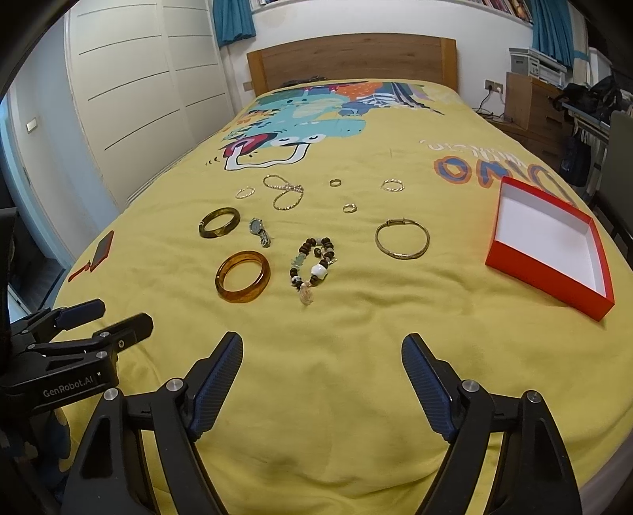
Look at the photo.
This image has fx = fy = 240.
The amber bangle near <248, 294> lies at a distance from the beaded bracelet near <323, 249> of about 10.4 cm.
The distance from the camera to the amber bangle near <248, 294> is 26.8 cm.
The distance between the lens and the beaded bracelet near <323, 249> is 29.6 cm.
